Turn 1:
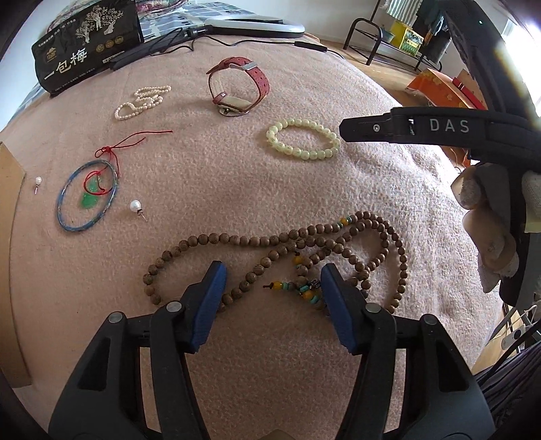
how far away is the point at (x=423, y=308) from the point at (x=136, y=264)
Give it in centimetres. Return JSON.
{"estimate_cm": 21.8}
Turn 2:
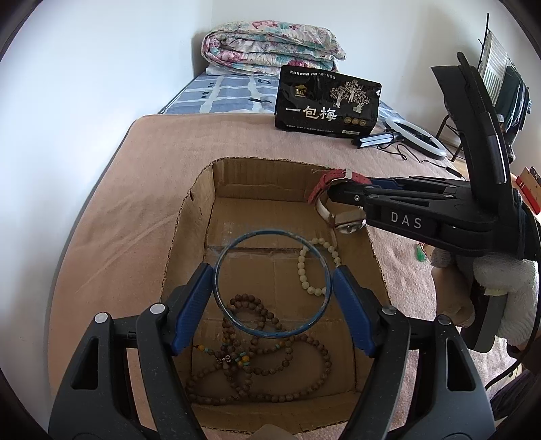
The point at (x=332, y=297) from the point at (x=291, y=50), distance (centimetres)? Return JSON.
{"estimate_cm": 109.7}
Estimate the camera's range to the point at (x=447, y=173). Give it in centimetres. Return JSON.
{"estimate_cm": 45.2}
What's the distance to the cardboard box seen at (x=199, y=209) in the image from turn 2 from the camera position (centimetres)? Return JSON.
{"estimate_cm": 22.5}
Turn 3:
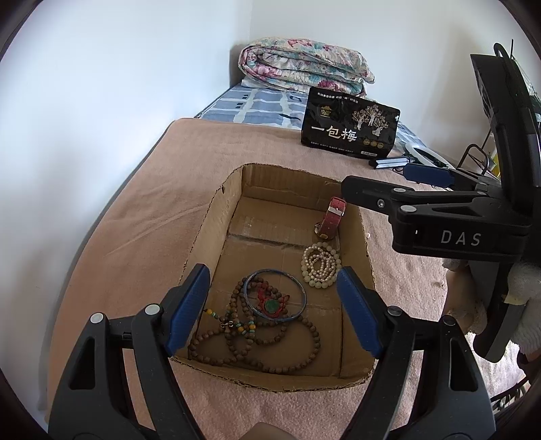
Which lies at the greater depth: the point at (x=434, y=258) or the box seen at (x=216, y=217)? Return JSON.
{"estimate": "point at (x=434, y=258)"}
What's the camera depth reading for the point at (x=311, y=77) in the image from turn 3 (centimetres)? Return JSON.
{"estimate_cm": 93.2}
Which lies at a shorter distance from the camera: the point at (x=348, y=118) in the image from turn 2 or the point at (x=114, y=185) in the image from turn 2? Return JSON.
{"estimate": "point at (x=114, y=185) in the image from turn 2"}
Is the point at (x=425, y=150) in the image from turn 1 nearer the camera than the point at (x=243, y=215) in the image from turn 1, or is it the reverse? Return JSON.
{"estimate": "point at (x=243, y=215) in the image from turn 1"}
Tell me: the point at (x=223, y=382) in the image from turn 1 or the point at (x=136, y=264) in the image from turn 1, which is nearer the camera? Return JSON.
{"estimate": "point at (x=223, y=382) in the image from turn 1"}
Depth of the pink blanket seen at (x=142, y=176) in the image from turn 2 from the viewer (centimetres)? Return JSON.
{"estimate_cm": 29.8}
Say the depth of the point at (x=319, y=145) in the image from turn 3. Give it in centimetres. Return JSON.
{"estimate_cm": 49.2}
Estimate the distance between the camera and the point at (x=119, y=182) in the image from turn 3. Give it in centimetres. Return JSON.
{"estimate_cm": 32.6}
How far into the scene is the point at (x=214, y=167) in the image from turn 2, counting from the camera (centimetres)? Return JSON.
{"estimate_cm": 24.4}
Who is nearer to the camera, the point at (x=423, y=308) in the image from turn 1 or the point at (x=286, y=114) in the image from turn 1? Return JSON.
{"estimate": "point at (x=423, y=308) in the image from turn 1"}
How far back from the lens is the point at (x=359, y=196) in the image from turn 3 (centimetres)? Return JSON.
{"estimate_cm": 12.3}
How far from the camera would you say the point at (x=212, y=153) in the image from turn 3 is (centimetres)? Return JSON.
{"estimate_cm": 42.1}
